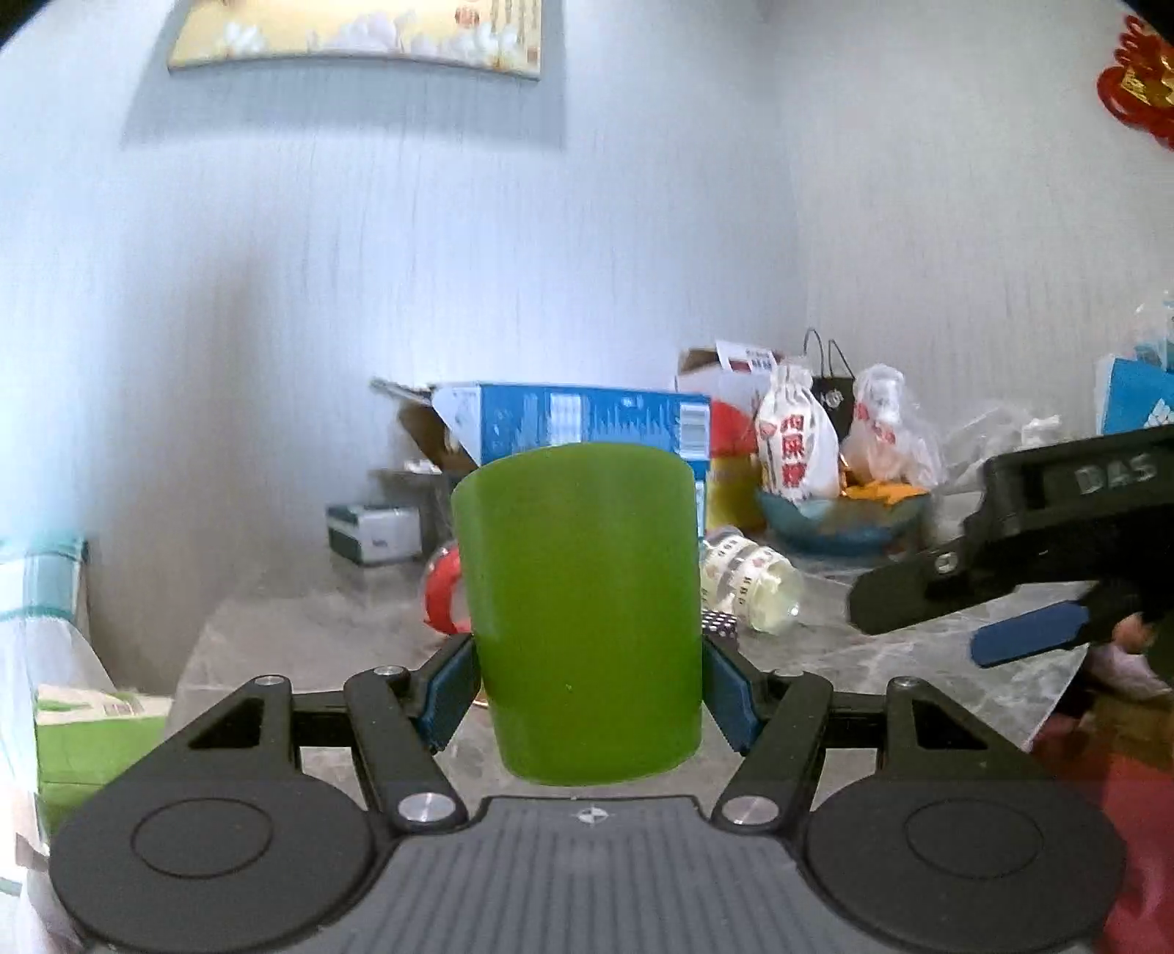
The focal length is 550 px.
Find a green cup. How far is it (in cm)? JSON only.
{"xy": [577, 541], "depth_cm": 12.0}
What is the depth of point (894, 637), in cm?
36.0
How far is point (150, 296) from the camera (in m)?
0.558
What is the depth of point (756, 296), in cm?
107.0
